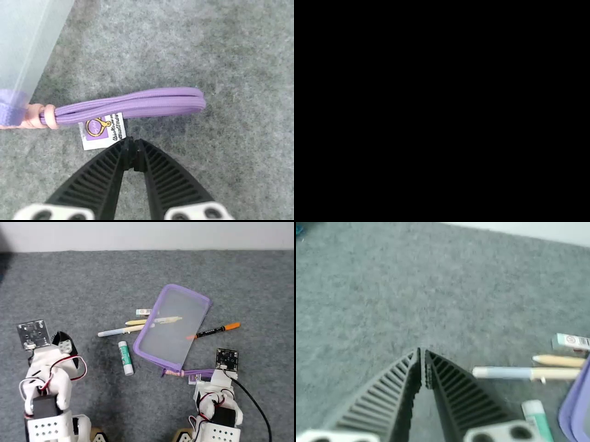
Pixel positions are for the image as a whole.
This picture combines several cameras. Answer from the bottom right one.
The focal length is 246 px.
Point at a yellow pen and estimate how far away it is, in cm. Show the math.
Position in the image: (558, 360)
Opposite edges: (532, 359), (584, 362)
Apparent span = √((584 − 532)² + (362 − 359)²) = 52 px
Physical span ≈ 5.8 cm
Distance from the camera = focal length × physical span / apparent span = 246 × 5.8 / 52 = 27.4 cm
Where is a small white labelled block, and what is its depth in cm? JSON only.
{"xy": [574, 342], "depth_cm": 28.9}
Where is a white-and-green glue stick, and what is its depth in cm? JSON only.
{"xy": [535, 412], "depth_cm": 23.3}
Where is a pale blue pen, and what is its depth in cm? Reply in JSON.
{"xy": [512, 373], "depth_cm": 26.4}
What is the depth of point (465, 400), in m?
0.09
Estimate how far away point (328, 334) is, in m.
0.28
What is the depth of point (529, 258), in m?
0.40
